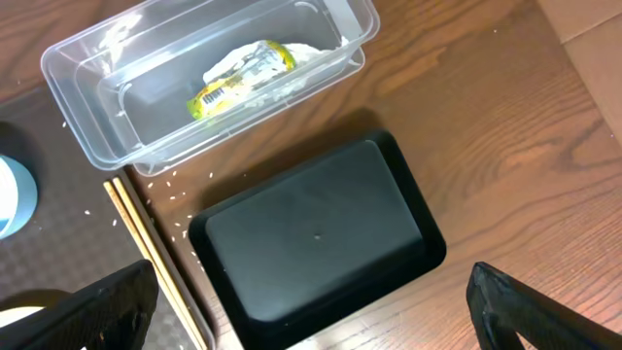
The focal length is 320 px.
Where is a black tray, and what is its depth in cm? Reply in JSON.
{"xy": [323, 238], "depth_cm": 40.6}
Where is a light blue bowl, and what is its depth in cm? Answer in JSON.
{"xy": [17, 186], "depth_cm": 34.7}
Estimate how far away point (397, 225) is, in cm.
41.3
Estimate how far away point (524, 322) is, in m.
0.071
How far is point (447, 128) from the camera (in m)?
0.427
